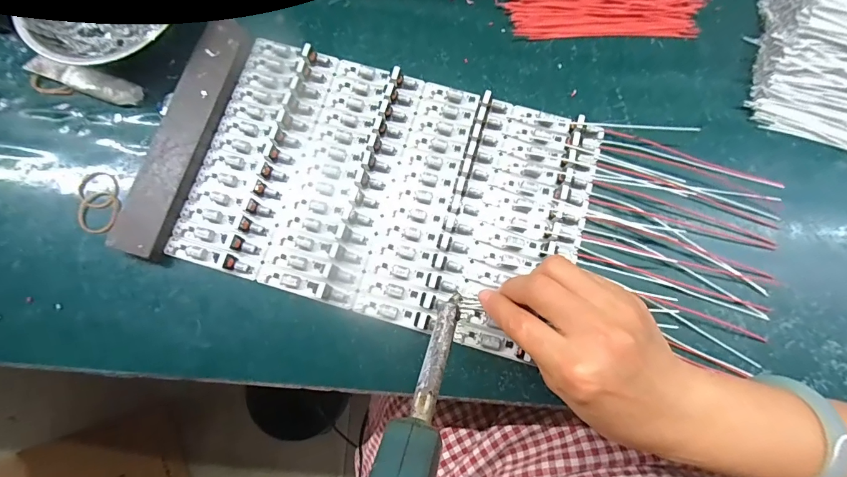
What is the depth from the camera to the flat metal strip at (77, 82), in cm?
32.2
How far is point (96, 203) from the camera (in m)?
0.297
